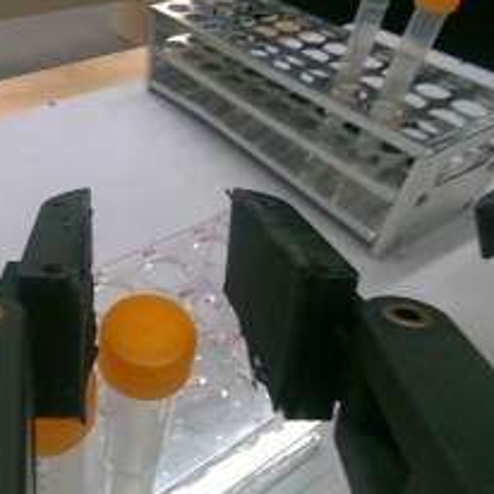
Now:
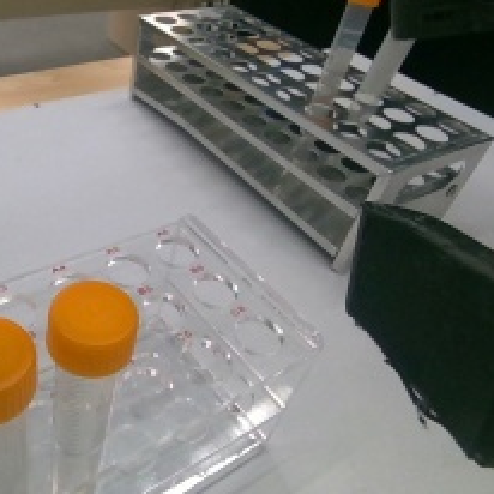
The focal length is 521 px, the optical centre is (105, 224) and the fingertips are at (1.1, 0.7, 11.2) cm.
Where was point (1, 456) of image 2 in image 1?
[59, 484]
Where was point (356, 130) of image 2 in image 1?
[388, 110]
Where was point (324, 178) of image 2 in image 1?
[356, 162]
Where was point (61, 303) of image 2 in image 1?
[111, 320]
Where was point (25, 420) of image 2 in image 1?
[83, 446]
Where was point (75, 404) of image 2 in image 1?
[129, 425]
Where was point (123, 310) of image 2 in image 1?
[179, 325]
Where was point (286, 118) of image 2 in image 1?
[311, 101]
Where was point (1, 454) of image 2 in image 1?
[59, 481]
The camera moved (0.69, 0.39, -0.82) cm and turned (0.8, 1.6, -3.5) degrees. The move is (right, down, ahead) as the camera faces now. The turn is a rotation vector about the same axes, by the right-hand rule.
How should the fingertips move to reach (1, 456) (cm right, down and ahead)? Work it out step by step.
Same point in image 1: (59, 484)
Lens distortion: small
With the camera's turn undone = (59, 484) rotated by (-0.8, -1.6, 3.5) degrees = (28, 490)
Shift in y = 490 − 456 = 34 px
Pixels from centre = 490 − 224 = 266 px
Depth = (focal length × move down − pixels from centre × move ahead) / shift = (521 × 0.39 − 266 × (-0.82)) / 34 = (203.19 − (-218.12)) / 34 = 421.31 / 34 = 12.4 cm
Right of the camera = (x − centre x) × depth / focal length = (1 − 105) × 12.4 / 521 = -2.5 cm
Down from the camera = (y − centre y) × depth / focal length = (456 − 224) × 12.4 / 521 = 5.5 cm
From the fingertips = (right, down, depth) − fingertips = (-2.5, 5.5, 12.4) − (1.1, 0.7, 11.2) = (-3.6, 4.8, 1.2) cm
Between the fingers? no
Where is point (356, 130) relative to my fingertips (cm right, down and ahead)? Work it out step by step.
Same point in image 1: (388, 110)
Lens distortion: small
With the camera's turn undone = (388, 110) rotated by (-0.8, -1.6, 3.5) degrees = (375, 136)
Shift in x = 375 − 356 = 19 px
Pixels from centre = 375 − 105 = 270 px
Depth = (focal length × move right − pixels from centre × move ahead) / shift = (521 × 0.69 − 270 × (-0.82)) / 19 = (359.49 − (-221.4)) / 19 = 580.89 / 19 = 30.6 cm
Right of the camera = (x − centre x) × depth / focal length = (356 − 105) × 30.6 / 521 = 14.7 cm
Down from the camera = (y − centre y) × depth / focal length = (130 − 224) × 30.6 / 521 = -5.5 cm
From the fingertips = (right, down, depth) − fingertips = (14.7, -5.5, 30.6) − (1.1, 0.7, 11.2) = (13.6, -6.2, 19.4) cm
Between the fingers? no
